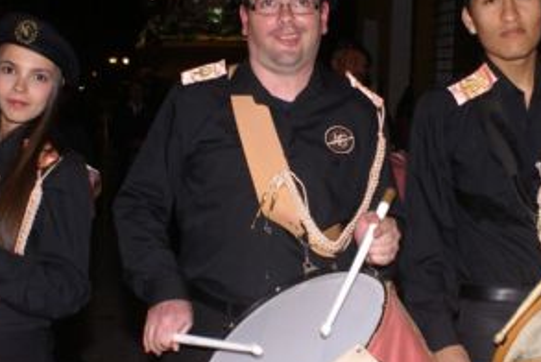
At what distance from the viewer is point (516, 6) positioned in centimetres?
289

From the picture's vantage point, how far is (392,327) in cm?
228

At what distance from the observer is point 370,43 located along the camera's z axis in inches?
853

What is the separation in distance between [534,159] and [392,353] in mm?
908

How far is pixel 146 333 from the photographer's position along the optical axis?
8.95ft

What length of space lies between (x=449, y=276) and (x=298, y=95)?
25.4 inches

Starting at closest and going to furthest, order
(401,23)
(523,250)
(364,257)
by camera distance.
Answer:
(364,257) < (523,250) < (401,23)

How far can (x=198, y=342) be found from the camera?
237cm

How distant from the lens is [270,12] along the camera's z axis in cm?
289

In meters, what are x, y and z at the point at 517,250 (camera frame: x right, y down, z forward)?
(0.66, 0.19, 2.87)

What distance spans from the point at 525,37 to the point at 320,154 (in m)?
0.63

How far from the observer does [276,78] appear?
2.97 metres

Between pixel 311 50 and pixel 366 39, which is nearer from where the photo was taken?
pixel 311 50

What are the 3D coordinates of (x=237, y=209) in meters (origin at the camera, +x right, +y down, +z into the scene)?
(-0.09, 0.08, 2.87)

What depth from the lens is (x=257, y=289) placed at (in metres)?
2.84

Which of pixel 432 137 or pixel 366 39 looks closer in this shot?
pixel 432 137

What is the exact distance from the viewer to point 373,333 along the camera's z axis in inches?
87.3

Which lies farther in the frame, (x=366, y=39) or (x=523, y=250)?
(x=366, y=39)

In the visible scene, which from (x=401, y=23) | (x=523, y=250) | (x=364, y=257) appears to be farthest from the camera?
(x=401, y=23)

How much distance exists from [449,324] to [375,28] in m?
19.0

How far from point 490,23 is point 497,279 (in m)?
0.70

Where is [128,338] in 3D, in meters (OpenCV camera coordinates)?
(-1.05, 1.17, 7.92)

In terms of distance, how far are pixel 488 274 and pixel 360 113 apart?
0.57 metres
